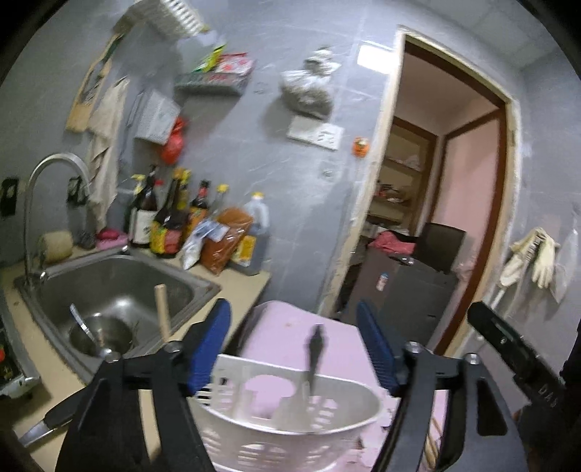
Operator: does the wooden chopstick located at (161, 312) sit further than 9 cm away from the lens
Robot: Yes
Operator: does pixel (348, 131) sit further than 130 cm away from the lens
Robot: No
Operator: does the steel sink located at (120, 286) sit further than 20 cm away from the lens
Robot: Yes
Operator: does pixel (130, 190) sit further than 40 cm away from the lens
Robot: Yes
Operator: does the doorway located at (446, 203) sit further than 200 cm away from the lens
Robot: No
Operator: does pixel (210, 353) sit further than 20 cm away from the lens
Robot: No
